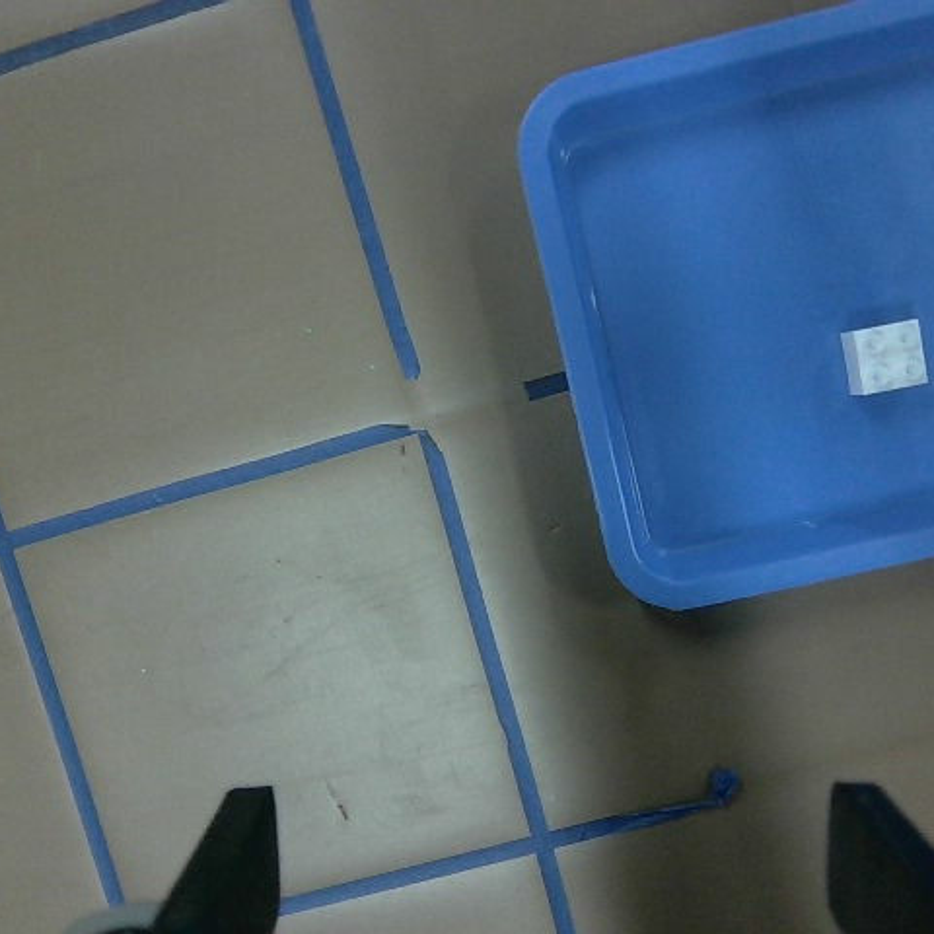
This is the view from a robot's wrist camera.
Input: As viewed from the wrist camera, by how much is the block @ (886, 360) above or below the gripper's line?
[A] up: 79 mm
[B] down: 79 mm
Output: A
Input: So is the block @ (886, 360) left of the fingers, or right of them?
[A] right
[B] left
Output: A
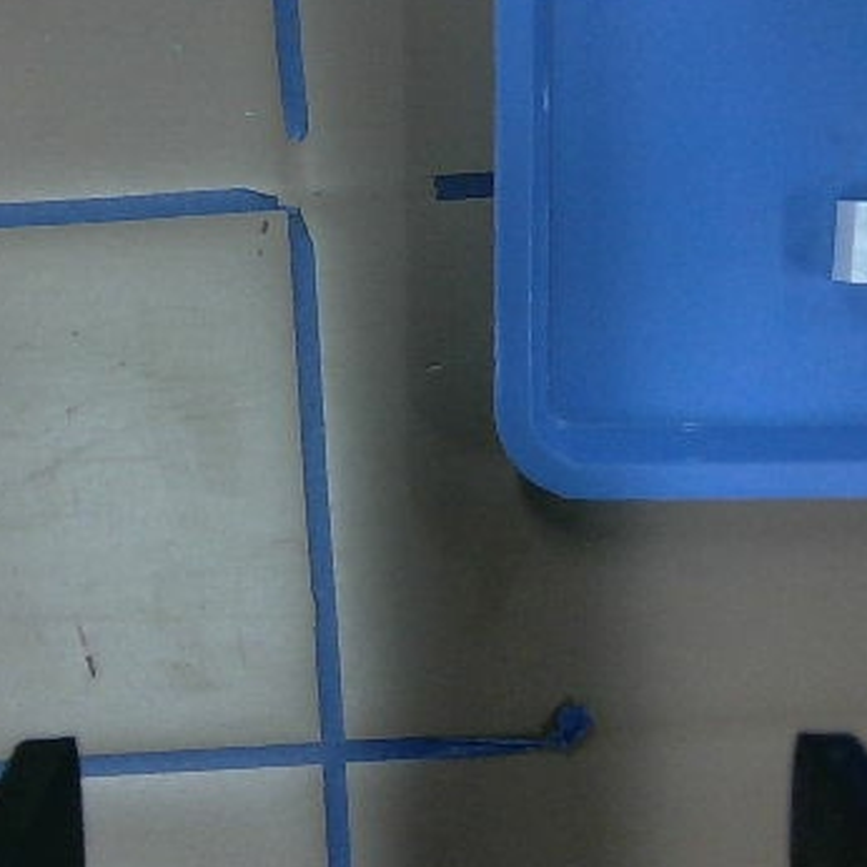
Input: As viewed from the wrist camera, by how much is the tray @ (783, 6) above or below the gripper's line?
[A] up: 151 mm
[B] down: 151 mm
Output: A
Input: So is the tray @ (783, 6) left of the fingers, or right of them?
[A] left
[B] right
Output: B
